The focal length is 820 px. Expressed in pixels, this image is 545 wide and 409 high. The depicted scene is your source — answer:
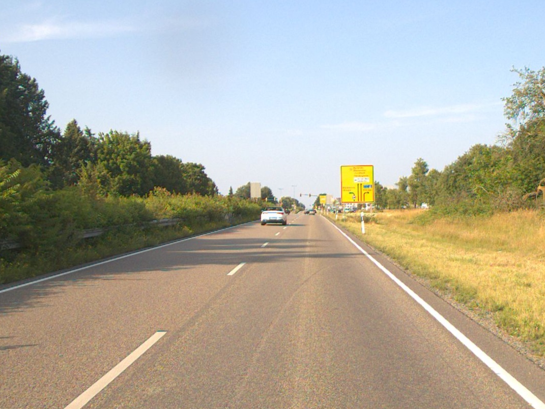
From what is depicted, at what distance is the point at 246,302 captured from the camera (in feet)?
42.5

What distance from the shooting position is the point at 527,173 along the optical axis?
59949mm

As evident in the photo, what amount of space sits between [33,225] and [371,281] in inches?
321

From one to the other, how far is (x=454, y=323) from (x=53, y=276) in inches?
388

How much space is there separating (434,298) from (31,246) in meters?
9.83

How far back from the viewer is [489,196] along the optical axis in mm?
60740

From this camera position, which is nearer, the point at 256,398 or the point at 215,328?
the point at 256,398

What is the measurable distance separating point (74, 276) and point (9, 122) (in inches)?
2278

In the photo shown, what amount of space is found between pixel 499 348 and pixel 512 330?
1503mm

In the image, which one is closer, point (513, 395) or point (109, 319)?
point (513, 395)

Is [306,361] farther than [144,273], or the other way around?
[144,273]

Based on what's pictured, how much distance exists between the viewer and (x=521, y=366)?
7726mm

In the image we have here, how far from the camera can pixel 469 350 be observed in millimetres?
8654

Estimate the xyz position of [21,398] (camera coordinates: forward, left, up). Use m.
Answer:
(6.58, 1.96, -1.44)

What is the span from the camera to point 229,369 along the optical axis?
25.2ft

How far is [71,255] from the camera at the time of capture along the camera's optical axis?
67.6ft

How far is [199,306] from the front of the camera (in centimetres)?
1248

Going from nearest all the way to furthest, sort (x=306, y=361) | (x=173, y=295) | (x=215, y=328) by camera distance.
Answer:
(x=306, y=361) < (x=215, y=328) < (x=173, y=295)

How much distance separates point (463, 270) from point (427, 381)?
11.3 meters

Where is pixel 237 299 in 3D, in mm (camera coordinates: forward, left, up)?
(13356, 564, -1463)

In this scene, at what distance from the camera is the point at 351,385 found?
23.0 ft

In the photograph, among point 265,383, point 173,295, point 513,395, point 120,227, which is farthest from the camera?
point 120,227

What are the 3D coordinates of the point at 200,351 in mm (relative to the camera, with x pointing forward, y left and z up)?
(8582, 743, -1448)
